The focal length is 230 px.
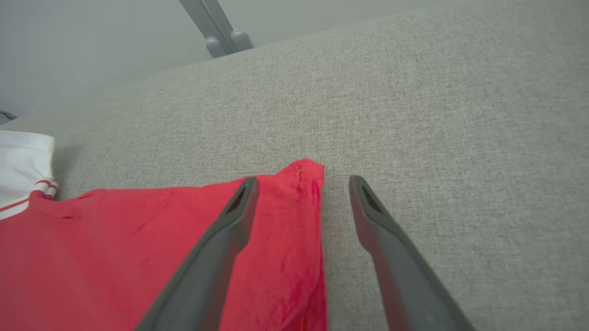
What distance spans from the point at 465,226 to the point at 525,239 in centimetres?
2.8

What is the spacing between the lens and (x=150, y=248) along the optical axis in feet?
0.482

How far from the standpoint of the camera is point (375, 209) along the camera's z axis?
0.088 m

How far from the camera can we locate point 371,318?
111 millimetres

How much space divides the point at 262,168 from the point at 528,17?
0.850 ft

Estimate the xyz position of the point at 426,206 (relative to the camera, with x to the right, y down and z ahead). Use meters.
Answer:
(0.075, 0.024, 0.128)

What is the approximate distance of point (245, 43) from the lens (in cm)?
53.4

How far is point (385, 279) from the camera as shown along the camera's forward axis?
6.7 centimetres

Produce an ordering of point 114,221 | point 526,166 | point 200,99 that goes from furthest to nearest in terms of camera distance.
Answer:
1. point 200,99
2. point 114,221
3. point 526,166

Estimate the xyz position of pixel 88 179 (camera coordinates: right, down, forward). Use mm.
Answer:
(-191, 15, 205)

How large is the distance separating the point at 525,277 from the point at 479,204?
0.039 m

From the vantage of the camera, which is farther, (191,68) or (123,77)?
(123,77)

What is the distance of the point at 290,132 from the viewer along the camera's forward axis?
0.175 meters

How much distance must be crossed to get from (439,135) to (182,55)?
63.4 centimetres

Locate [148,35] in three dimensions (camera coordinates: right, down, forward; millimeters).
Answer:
(-348, -310, 533)

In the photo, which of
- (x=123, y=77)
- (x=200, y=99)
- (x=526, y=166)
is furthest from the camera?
(x=123, y=77)

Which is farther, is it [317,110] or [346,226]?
[317,110]

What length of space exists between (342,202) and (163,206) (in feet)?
0.407

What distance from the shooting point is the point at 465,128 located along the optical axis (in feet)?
0.474

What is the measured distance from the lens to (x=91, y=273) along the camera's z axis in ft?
0.486

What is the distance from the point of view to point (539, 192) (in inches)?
4.67

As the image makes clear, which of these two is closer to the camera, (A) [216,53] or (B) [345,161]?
(B) [345,161]

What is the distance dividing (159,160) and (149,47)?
21.01 inches
